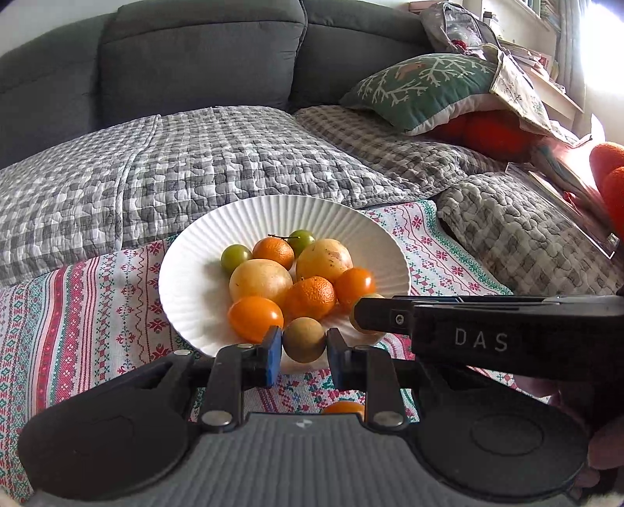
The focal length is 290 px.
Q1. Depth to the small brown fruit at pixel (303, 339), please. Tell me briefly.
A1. The camera is 14.3 centimetres from the small brown fruit at pixel (303, 339).

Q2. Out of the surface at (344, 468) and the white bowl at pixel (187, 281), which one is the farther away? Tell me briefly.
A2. The white bowl at pixel (187, 281).

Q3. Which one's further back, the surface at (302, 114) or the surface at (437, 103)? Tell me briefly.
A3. The surface at (302, 114) is deeper.

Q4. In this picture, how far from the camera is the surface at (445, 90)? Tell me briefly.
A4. Looks like 40.2 centimetres.

